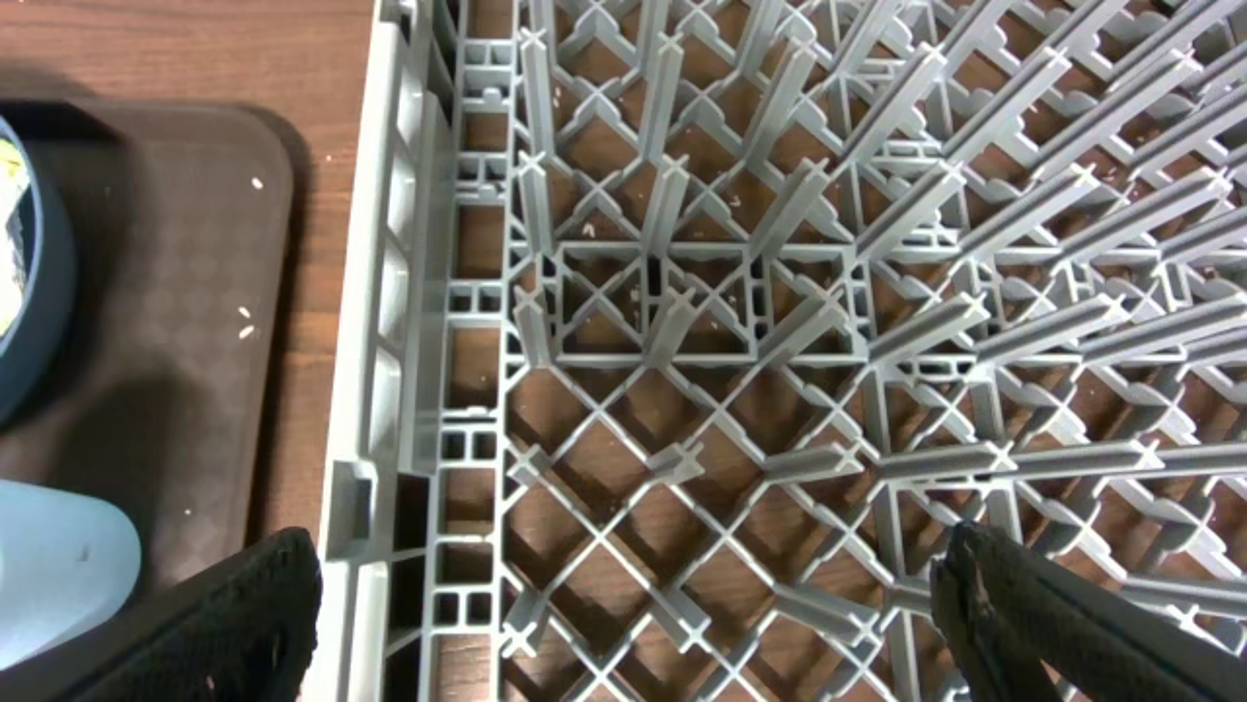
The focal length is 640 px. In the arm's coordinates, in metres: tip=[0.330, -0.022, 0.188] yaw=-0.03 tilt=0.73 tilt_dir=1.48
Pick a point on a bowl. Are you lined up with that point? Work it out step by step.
Bowl: pixel (32, 338)
Where the gripper would land if lowered straight down: (594, 555)
Offset right in the image ≈ -0.228 m
Offset up in the image ≈ 0.081 m
Image right, in the arm's axes = (cos(yaw), sin(yaw)) = (cos(-0.03), sin(-0.03)) = (1.000, -0.030)
Image up, in the arm's axes = (-sin(yaw), cos(yaw)) = (0.030, 1.000)
Move = offset right * image right + offset up * image up = -0.228 * (1.000, -0.030) + 0.081 * (0.030, 1.000) = (-0.226, 0.088) m
New position = tip + move = (0.330, -0.022) + (-0.226, 0.088) = (0.104, 0.066) m
Length of the move = sqrt((-0.226)^2 + 0.088^2) = 0.243 m
Lined up (within 0.02 m)? 0.243 >= 0.02, so no
